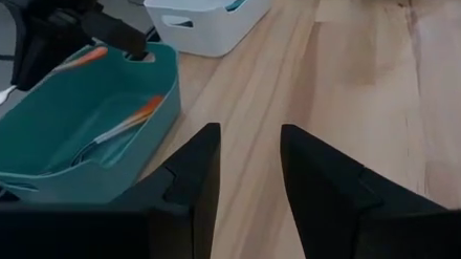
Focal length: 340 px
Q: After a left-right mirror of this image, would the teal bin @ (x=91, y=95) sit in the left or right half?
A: right
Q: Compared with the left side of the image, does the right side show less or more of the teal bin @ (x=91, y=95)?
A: less
